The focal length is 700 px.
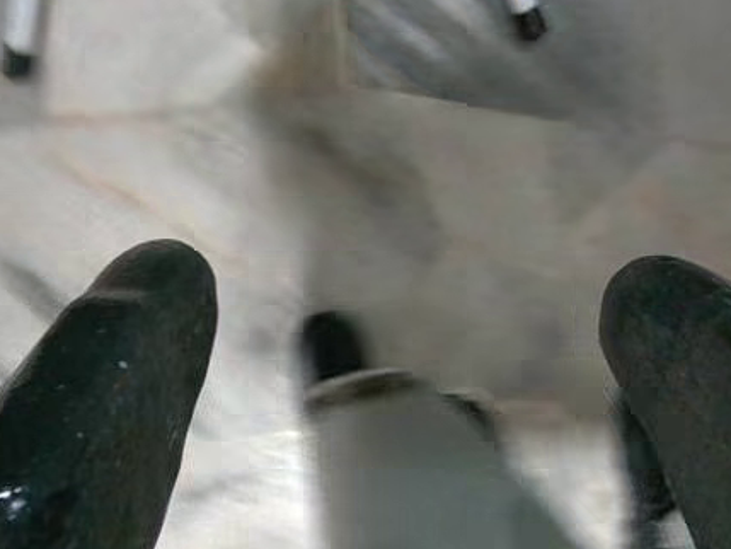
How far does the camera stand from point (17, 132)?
63.4 cm

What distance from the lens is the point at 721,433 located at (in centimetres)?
7.4

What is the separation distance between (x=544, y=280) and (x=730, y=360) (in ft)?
1.989

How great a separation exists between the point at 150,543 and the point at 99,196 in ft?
2.010

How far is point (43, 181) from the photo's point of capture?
2.087 feet

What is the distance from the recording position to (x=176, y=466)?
0.087m

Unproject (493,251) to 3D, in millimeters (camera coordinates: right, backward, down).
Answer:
(123, -660, -23)

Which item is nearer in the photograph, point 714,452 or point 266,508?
point 714,452

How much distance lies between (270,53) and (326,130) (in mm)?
92

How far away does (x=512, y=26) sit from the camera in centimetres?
66.7

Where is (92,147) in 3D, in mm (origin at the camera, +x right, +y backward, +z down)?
(-255, -639, -119)

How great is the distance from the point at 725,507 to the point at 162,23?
66.9 cm

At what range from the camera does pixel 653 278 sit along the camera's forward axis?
91mm

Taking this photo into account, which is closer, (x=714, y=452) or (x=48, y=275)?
(x=714, y=452)

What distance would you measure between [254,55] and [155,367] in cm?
62.1

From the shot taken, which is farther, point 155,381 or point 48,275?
point 48,275

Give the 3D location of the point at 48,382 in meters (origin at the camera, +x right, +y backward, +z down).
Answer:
(-0.029, -0.064, 0.010)

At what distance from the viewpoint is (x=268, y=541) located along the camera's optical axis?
0.647 meters

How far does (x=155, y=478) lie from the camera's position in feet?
0.252

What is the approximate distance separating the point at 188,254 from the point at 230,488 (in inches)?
23.27

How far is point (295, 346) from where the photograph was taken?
651mm
